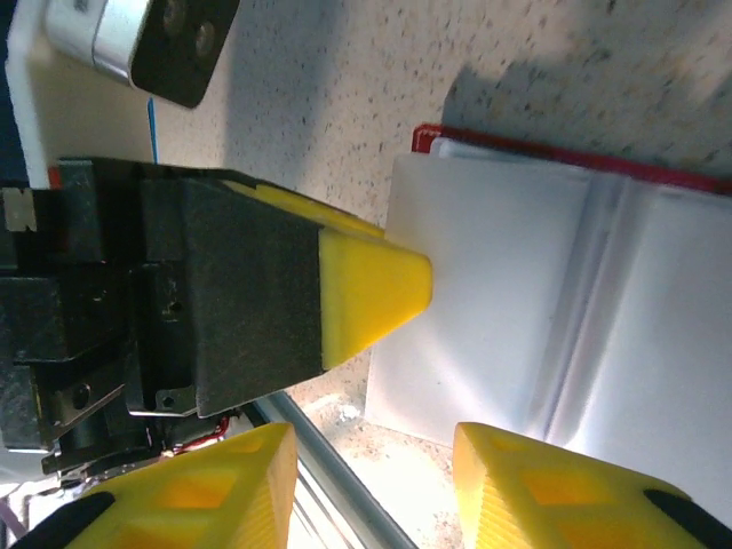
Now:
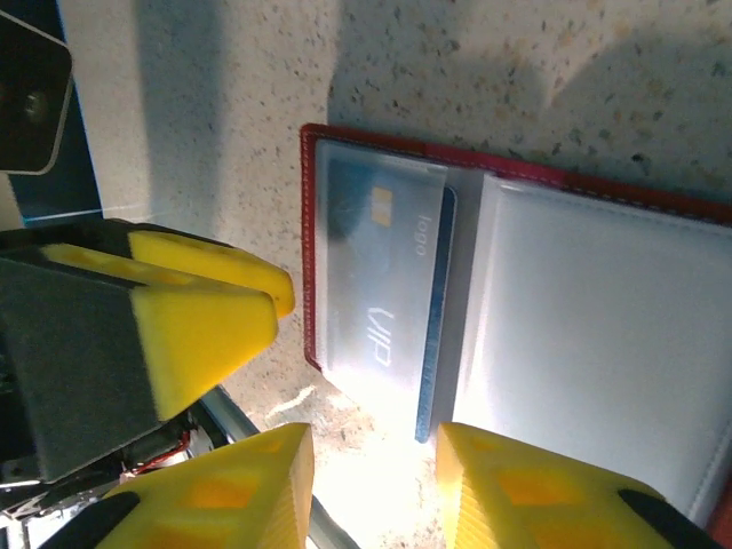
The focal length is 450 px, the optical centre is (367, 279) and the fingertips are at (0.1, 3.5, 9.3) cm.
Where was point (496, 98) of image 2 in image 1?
[647, 106]
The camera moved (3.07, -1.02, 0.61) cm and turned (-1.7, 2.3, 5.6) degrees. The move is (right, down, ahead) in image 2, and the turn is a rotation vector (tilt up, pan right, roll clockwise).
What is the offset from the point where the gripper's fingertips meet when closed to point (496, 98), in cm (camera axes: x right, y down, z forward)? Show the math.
Same point in image 1: (647, 106)
Lens distortion: small
With the camera's turn undone = (647, 106) rotated by (1.7, -2.3, -5.6) degrees = (607, 69)
Disparity in x = 607 − 496 = 111 px
Pixels from centre = 607 − 367 = 240 px
Depth = (focal length × move right − pixels from centre × move ahead) ÷ disparity = (450 × 3.07 − 240 × 0.61) ÷ 111 = (1381.5 − 146.4) ÷ 111 = 1235.1 ÷ 111 = 11.1 cm
Right of the camera = (x − centre x) × depth ÷ focal length = (496 − 367) × 11.1 ÷ 450 = 3.2 cm
Down from the camera = (y − centre y) × depth ÷ focal length = (98 − 279) × 11.1 ÷ 450 = -4.5 cm
From the fingertips = (right, down, depth) − fingertips = (3.2, -4.5, 11.1) − (0.1, 3.5, 9.3) = (3.1, -8.0, 1.8) cm
Between the fingers? no
